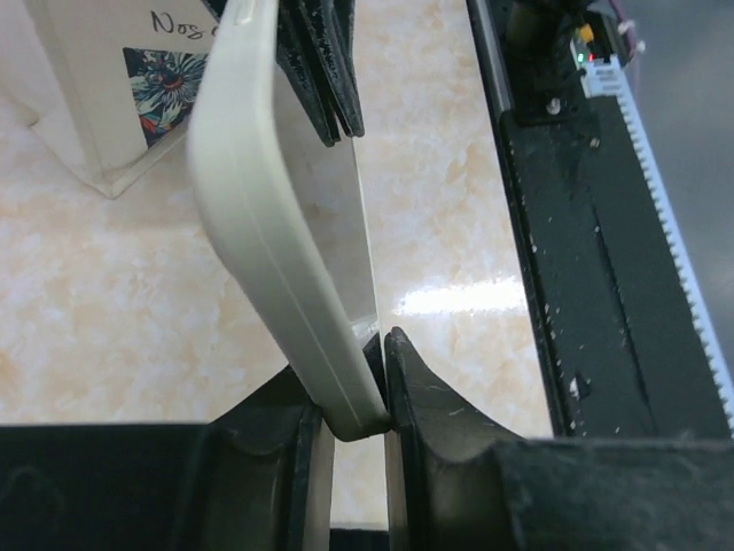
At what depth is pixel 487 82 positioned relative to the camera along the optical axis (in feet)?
1.699

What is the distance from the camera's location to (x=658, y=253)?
0.426 m

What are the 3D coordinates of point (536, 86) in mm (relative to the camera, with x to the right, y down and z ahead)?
(167, -187, 491)

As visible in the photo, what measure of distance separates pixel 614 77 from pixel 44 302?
58.6cm

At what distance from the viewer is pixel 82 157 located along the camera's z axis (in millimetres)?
427

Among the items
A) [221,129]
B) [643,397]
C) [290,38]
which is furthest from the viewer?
[643,397]

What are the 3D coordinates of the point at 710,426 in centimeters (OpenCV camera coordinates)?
(25.6, 11.2, 37.0)

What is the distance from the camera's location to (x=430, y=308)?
0.421 meters

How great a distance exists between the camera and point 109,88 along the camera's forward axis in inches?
14.96

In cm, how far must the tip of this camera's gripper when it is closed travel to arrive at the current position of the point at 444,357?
26.8

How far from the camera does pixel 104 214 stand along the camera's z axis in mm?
466

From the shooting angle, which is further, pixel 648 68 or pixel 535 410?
pixel 648 68

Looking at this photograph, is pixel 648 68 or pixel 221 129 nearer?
pixel 221 129

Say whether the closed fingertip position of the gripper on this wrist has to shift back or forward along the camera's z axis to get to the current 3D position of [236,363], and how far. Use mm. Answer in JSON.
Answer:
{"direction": "forward", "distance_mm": 258}

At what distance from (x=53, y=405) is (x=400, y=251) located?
318 mm

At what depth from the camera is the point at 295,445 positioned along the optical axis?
0.219 ft

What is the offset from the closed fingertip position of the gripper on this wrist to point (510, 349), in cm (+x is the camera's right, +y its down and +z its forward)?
(12.0, 4.1, 25.6)

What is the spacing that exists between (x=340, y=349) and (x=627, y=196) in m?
0.447

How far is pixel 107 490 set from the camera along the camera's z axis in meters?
0.032

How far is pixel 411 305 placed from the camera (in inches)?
16.62

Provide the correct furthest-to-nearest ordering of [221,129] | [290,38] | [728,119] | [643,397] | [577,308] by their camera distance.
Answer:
1. [728,119]
2. [577,308]
3. [643,397]
4. [290,38]
5. [221,129]

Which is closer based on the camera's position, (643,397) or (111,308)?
(643,397)

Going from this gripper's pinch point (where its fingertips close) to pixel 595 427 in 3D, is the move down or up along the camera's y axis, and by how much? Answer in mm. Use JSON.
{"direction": "down", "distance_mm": 96}

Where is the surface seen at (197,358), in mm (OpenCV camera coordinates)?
(-141, 69, 410)

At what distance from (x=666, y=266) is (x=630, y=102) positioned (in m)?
0.175

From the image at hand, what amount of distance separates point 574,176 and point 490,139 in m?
0.085

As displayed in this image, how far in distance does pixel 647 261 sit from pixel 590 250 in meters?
0.047
